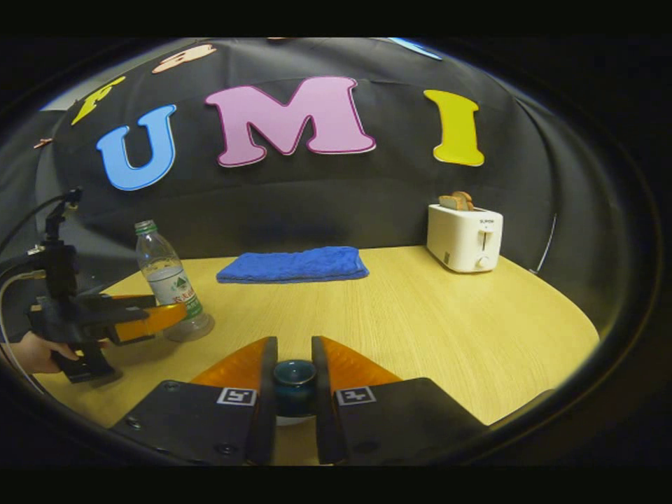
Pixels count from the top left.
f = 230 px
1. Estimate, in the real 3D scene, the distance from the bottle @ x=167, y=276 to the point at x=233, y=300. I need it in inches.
7.1 inches
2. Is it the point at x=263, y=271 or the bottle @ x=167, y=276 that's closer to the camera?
the bottle @ x=167, y=276
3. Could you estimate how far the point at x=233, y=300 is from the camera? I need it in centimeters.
41.3 centimeters
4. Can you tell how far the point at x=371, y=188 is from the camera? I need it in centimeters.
57.6 centimeters
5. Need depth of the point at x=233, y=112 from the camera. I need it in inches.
17.0 inches
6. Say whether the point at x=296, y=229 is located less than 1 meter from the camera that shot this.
yep
